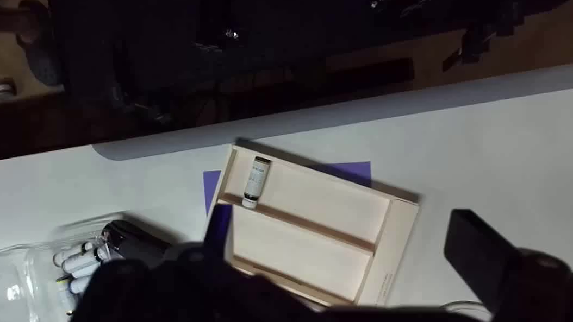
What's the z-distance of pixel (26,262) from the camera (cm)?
67.0 cm or so.
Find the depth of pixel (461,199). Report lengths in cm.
Roughly 58.3 cm.
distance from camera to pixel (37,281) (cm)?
Depth: 66.9 cm.
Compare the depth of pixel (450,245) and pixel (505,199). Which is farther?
That would be pixel (505,199).
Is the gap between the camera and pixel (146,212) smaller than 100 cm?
Yes.
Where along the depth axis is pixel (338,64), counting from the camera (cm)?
I'd say 137.0 cm.
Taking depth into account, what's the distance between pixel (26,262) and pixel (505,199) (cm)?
About 77.7 cm.
